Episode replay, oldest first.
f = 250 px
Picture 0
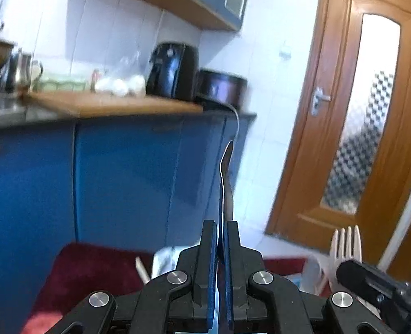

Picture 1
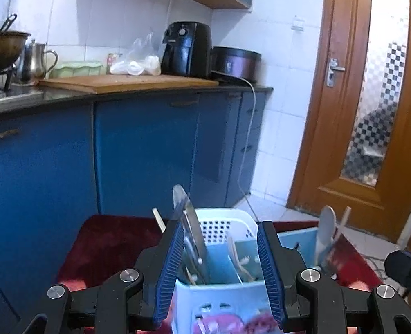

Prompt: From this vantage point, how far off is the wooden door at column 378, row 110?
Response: 1.23m

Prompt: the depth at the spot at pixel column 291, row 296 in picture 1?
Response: 0.07m

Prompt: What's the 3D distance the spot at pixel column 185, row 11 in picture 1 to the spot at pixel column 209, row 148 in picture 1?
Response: 0.94m

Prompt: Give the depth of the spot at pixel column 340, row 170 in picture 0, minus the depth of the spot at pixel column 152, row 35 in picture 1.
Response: 0.37m

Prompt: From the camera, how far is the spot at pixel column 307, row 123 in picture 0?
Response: 1.45m

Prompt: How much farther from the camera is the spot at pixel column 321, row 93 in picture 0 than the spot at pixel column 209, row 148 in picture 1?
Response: 0.23m

